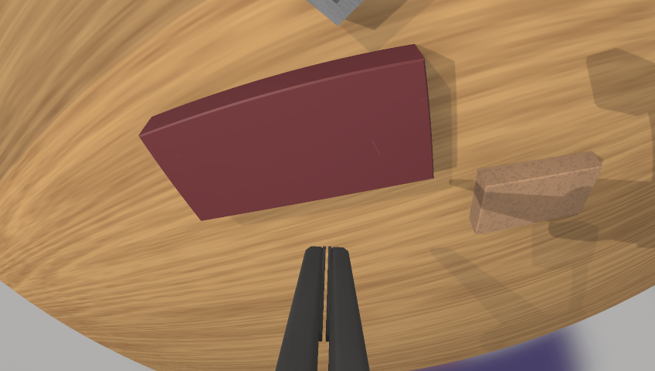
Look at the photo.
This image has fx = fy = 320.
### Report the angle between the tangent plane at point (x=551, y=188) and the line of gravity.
Around 90 deg.

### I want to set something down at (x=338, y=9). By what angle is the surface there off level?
Around 0 deg.

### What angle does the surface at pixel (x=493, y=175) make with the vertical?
Around 0 deg.

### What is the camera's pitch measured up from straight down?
Around 44 deg.

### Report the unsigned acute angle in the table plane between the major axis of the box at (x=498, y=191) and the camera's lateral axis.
Around 12 deg.

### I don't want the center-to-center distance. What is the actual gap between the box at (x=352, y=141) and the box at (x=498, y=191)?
Around 0.035 m.

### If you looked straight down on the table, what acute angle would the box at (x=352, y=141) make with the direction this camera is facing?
Around 75 deg.

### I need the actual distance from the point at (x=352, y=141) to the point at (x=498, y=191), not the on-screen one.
Around 0.095 m.

